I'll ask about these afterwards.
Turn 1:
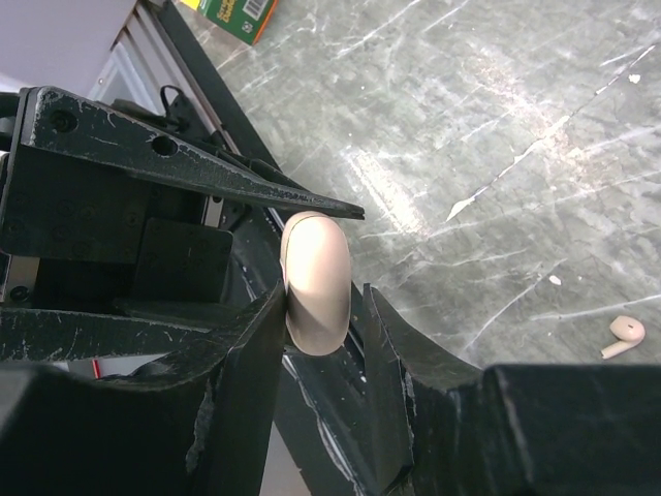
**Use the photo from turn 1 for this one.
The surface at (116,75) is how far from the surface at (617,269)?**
27 inches.

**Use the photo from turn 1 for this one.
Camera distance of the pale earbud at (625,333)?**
10 inches.

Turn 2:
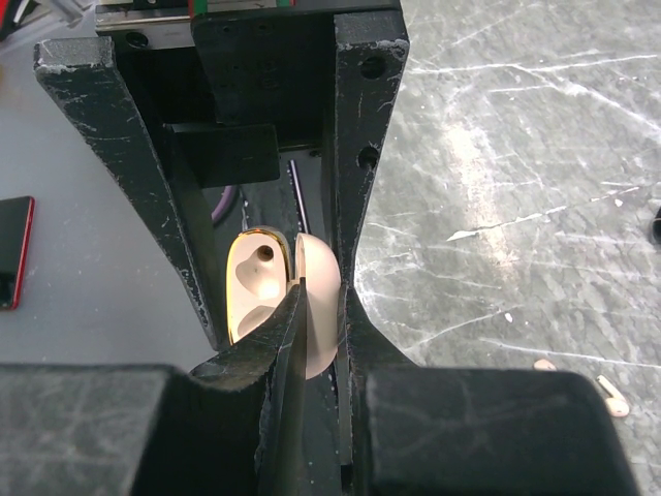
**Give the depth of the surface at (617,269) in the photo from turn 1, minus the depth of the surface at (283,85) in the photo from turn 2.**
5 inches.

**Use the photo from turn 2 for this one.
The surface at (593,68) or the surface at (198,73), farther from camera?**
The surface at (593,68).

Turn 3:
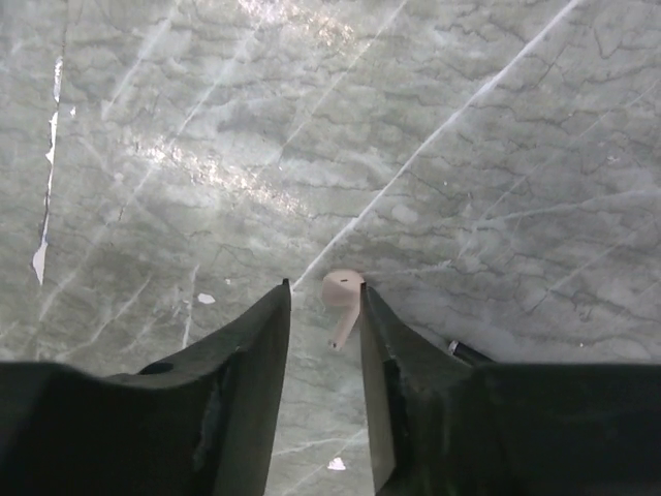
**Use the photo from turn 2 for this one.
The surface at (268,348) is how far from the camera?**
3 inches.

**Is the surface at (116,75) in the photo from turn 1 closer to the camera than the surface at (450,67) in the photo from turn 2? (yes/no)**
No.

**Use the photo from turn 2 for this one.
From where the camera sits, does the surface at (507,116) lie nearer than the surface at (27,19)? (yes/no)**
Yes.

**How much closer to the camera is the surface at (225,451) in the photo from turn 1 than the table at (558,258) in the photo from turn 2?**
11 inches.

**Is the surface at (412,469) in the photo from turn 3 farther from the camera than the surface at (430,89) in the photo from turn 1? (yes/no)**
No.

